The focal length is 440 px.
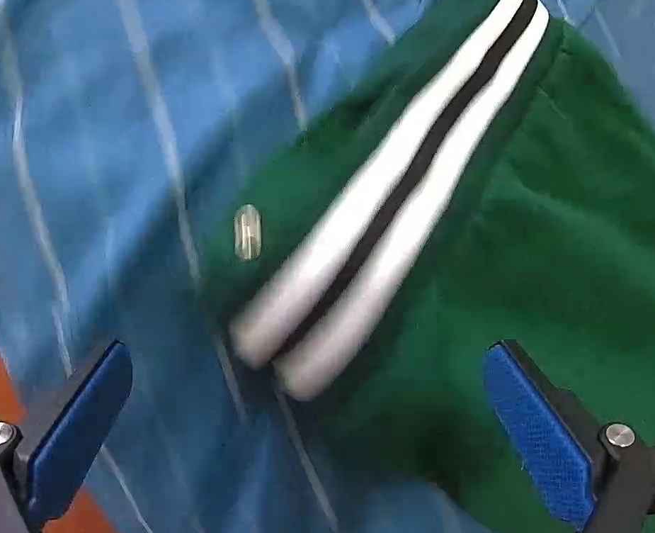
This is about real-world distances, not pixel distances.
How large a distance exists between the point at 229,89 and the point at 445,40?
3.47 inches

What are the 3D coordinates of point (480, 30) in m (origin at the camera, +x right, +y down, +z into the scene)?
(0.066, -0.097, 0.157)

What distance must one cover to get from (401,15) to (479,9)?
0.120 ft

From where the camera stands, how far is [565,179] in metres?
0.164

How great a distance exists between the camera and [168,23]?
0.439ft

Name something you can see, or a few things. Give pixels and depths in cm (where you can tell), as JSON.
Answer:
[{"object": "green garment", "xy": [571, 244], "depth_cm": 15.7}, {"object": "white-and-black striped band", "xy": [415, 174]}]

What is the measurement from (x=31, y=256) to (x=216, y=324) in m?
0.068

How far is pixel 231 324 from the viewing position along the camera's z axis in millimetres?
135

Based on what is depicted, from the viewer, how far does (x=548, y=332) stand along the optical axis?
157mm

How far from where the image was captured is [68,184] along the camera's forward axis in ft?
0.410

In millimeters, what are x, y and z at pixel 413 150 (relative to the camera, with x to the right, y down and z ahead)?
(29, -39, 143)

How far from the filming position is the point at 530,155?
0.533 feet

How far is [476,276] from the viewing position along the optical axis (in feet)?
0.508

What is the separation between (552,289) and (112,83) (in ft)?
0.595

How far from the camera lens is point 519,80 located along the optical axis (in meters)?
0.162
